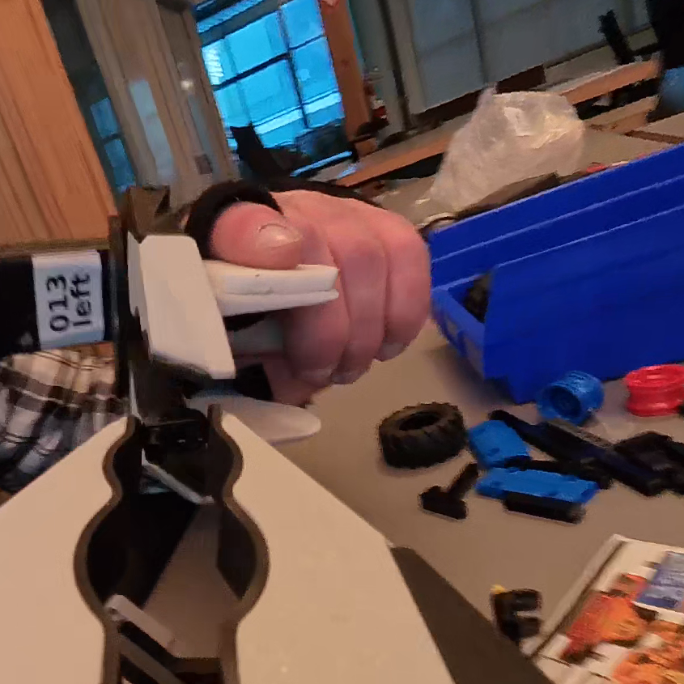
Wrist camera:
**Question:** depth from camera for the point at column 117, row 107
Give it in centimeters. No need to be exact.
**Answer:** Approx. 457 cm

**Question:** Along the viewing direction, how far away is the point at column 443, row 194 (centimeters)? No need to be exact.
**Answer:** Approx. 109 cm

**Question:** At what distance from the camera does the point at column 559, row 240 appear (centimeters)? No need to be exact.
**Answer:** Approx. 67 cm

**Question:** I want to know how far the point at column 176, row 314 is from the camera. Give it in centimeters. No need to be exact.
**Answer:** Approx. 16 cm

